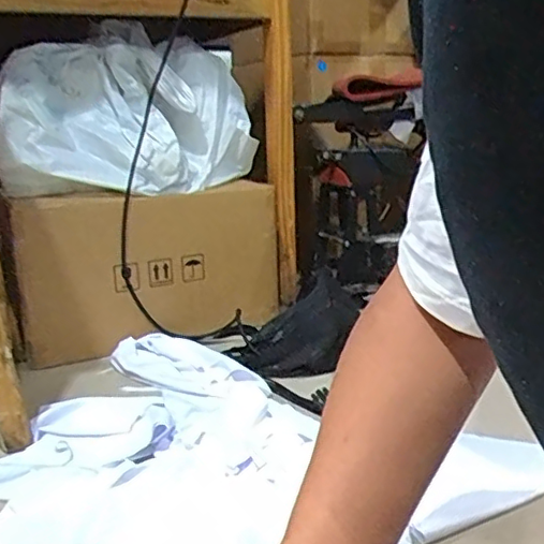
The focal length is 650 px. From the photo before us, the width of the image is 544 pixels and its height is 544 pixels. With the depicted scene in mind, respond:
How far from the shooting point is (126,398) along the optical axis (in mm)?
823

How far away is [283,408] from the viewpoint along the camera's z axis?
0.796 metres

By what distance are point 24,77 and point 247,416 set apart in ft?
1.921

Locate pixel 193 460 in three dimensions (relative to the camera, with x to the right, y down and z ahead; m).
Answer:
(-0.080, 0.192, 0.662)

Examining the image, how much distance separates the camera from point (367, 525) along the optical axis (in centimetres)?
34.3

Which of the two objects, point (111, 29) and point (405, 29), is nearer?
point (111, 29)

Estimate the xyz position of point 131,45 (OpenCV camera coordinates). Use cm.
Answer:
(-22.8, -36.7, 106.7)

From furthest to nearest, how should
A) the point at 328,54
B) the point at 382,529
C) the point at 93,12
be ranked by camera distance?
the point at 328,54 → the point at 93,12 → the point at 382,529

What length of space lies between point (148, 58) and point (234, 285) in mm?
407

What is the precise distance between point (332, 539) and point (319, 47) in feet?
3.963

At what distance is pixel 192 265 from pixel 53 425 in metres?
0.371

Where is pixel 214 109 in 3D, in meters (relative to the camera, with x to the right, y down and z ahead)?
(-0.097, -0.271, 1.100)

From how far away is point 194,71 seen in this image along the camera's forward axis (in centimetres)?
107.4

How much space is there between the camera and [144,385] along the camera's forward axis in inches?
34.24

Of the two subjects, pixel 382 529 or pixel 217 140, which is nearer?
pixel 382 529

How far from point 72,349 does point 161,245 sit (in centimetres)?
20.6

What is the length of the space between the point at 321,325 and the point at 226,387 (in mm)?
167

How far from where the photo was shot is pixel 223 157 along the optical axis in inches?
44.16

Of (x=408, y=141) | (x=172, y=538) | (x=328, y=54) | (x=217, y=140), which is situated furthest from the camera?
(x=328, y=54)

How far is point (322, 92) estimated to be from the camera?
1.417 meters

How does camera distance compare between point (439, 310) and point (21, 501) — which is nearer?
point (439, 310)

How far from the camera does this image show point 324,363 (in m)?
0.918

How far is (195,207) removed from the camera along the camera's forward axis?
1.041 meters
